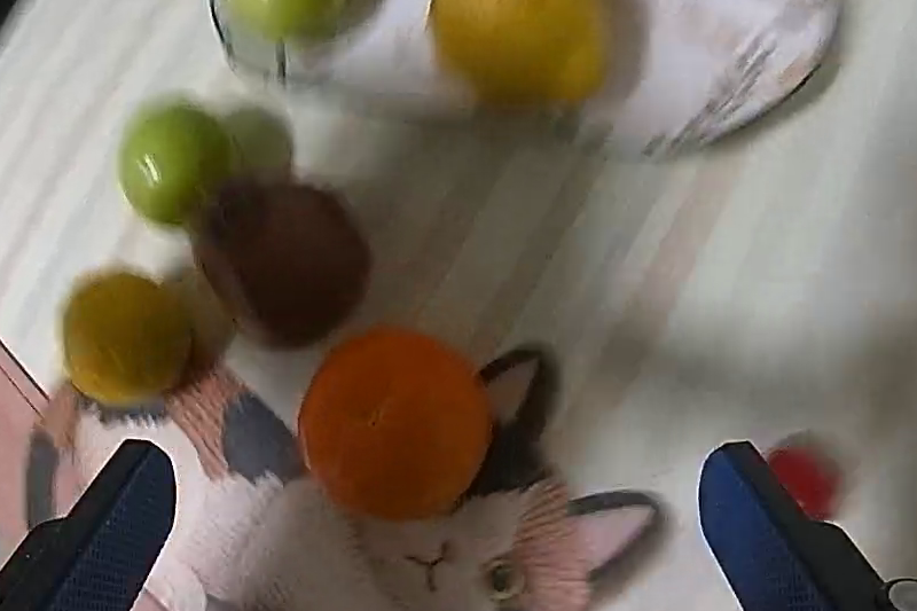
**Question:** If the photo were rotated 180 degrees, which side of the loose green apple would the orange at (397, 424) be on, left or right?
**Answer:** left

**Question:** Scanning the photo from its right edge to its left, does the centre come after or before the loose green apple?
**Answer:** before

